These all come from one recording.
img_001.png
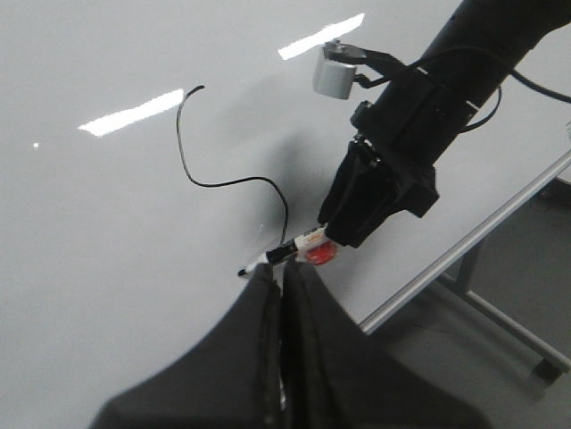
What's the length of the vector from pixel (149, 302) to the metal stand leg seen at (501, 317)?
about 1211mm
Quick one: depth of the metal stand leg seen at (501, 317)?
about 1276mm
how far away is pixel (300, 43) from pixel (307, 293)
about 348mm
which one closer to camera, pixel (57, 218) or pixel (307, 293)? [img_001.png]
pixel (307, 293)
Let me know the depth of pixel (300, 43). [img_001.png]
about 410mm
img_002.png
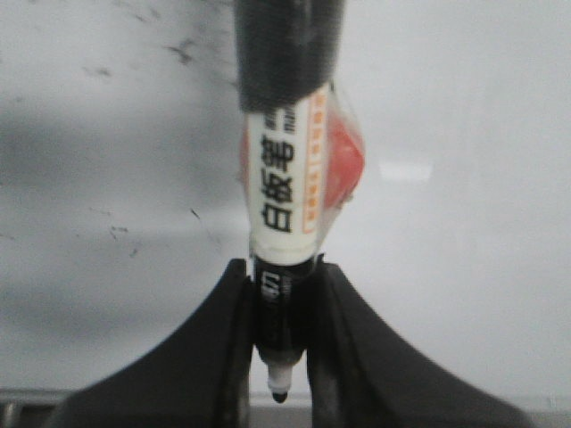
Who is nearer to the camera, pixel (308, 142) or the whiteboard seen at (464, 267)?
pixel (308, 142)
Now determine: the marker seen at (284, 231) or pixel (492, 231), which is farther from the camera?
pixel (492, 231)
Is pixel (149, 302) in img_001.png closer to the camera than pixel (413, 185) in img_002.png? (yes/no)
no
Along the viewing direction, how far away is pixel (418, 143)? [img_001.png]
about 303mm
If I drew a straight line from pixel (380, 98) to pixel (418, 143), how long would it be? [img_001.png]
about 43mm
